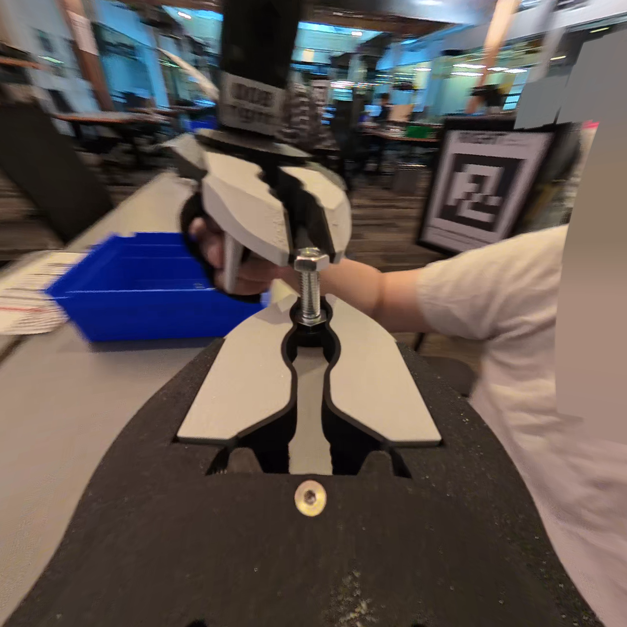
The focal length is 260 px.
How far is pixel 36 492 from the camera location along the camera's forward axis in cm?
25.6

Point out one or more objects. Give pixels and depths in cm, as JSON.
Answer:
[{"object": "silver nut", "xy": [310, 319], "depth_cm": 11.0}, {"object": "grey table", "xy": [68, 390], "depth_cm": 34.5}, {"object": "framed black-and-white marker sign", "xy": [475, 190], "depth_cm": 61.5}, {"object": "blue plastic bin", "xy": [146, 305], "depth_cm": 37.1}, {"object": "silver bolt", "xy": [310, 292], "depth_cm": 10.4}]

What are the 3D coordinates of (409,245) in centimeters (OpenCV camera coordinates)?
(92.0, -65.6, 253.4)

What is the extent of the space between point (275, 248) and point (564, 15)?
298.14 inches

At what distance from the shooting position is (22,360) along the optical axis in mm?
377

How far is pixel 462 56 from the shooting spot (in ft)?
16.26

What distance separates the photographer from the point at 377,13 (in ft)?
14.50

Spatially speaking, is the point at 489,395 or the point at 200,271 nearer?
the point at 489,395

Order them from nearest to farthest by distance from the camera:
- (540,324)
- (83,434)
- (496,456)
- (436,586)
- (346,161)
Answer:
(436,586) → (496,456) → (540,324) → (83,434) → (346,161)

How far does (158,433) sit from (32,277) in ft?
2.38

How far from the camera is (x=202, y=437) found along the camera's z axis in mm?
63

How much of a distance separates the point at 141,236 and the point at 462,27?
7.45 m

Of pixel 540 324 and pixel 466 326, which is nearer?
pixel 540 324

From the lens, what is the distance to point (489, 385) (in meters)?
0.31

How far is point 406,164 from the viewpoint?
3818 mm

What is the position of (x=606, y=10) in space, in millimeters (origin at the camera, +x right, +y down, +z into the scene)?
(4403, -4555, 3952)

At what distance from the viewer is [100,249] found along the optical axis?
45.8 centimetres

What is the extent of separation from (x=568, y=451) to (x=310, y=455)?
241 mm
